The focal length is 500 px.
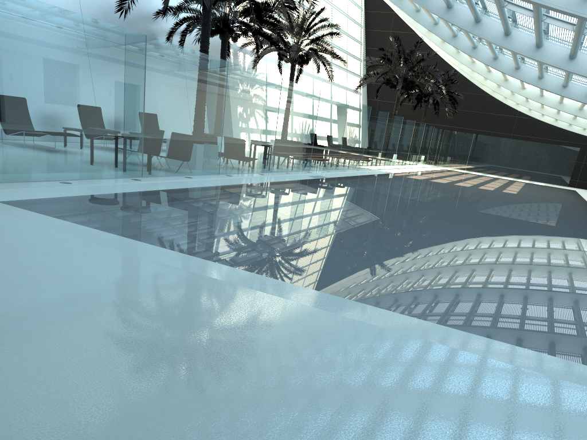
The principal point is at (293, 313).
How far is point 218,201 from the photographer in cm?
916

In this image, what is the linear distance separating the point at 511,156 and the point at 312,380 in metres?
38.2

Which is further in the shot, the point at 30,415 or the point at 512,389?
the point at 512,389

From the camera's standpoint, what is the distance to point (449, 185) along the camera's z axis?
2108cm

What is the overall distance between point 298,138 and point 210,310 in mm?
13615

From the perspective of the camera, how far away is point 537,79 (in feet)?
63.9

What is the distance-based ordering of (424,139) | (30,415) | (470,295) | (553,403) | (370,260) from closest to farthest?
(30,415) → (553,403) → (470,295) → (370,260) → (424,139)

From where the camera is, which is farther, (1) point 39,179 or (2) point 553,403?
(1) point 39,179

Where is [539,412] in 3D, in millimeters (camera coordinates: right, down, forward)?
(1513, 615, 3078)

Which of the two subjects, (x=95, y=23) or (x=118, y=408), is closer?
(x=118, y=408)

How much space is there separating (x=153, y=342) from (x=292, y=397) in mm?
1041

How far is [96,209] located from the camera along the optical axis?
708 cm

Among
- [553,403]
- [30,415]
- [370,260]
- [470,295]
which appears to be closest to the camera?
[30,415]

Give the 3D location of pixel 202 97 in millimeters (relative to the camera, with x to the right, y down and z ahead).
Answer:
(-2087, -4930, 11408)

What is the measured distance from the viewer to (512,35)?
566 inches

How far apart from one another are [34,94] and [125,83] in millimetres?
1978

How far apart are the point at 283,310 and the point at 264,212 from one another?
4882 millimetres

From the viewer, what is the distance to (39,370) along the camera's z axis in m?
2.74

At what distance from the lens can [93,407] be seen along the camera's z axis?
8.17 feet

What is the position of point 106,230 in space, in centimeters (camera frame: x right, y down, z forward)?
(-225, -99, 603)

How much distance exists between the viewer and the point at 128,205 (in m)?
7.63

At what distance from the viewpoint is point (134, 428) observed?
2.37 m

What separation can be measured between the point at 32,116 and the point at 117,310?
19.4ft
